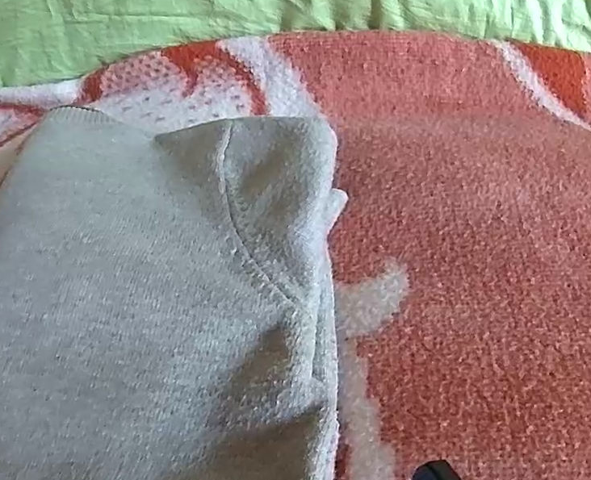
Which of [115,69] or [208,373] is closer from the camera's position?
[208,373]

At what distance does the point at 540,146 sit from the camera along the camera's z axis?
0.36 meters

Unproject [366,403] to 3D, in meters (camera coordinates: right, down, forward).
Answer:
(0.035, 0.075, 0.222)

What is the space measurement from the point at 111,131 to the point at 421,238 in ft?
0.80

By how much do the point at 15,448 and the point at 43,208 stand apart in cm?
14.7

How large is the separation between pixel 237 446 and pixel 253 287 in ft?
0.25

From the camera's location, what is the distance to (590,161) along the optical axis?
1.097ft

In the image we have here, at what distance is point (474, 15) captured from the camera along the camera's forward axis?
16.38 inches

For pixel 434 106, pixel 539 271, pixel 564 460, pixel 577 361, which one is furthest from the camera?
pixel 434 106

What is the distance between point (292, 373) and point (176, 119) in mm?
306

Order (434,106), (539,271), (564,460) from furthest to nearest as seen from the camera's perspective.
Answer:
(434,106) → (539,271) → (564,460)

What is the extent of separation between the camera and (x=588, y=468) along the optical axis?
0.561 feet

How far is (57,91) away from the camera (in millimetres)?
500

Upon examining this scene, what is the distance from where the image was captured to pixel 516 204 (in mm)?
312

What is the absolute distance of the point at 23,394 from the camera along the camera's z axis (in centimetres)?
18.7

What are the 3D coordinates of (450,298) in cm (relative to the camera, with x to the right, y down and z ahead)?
(8.7, 3.0, 27.0)

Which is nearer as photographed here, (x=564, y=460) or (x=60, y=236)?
(x=564, y=460)

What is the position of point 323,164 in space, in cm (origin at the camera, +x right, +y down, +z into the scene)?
(1.7, -4.3, 28.7)

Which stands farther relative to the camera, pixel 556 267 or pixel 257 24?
pixel 257 24

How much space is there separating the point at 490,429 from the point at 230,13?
0.42 metres

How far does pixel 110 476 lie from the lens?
16.9cm

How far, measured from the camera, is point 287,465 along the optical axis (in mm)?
163

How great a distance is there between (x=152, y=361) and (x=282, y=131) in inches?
7.05
